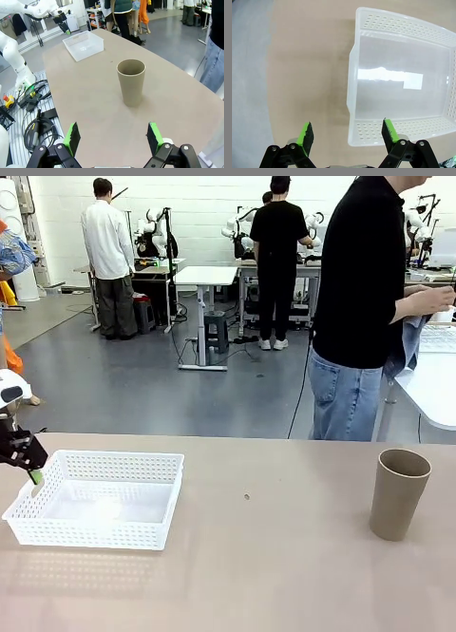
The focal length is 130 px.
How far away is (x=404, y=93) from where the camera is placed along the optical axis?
0.257 metres

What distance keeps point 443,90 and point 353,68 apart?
0.267 meters

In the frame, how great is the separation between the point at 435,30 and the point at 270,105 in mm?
379

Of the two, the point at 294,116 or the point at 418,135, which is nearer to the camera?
the point at 418,135

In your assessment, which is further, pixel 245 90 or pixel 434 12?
pixel 245 90

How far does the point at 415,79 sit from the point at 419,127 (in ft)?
0.355

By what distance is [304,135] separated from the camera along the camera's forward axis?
0.343ft

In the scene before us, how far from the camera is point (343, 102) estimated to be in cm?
25.6

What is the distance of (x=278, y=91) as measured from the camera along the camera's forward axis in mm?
250

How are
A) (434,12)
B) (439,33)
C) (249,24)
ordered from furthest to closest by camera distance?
(249,24)
(434,12)
(439,33)

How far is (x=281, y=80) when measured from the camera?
246 millimetres

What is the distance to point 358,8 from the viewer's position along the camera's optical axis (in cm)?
15.7

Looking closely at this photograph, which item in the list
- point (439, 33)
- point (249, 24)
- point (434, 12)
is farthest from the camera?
point (249, 24)

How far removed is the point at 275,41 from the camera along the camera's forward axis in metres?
0.232

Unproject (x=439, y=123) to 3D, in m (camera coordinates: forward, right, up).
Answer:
(0.239, 0.236, -0.094)

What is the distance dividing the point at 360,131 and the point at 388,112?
82mm

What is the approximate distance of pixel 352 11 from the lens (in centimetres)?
22.7

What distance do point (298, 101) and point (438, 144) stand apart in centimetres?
42.2

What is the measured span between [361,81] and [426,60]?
0.536ft

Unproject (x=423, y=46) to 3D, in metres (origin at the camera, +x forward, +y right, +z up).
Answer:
(0.242, 0.182, 0.090)

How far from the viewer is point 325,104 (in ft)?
0.841

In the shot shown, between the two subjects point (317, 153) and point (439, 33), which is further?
point (317, 153)

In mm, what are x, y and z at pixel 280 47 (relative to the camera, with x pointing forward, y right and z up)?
(235, -132, 80)
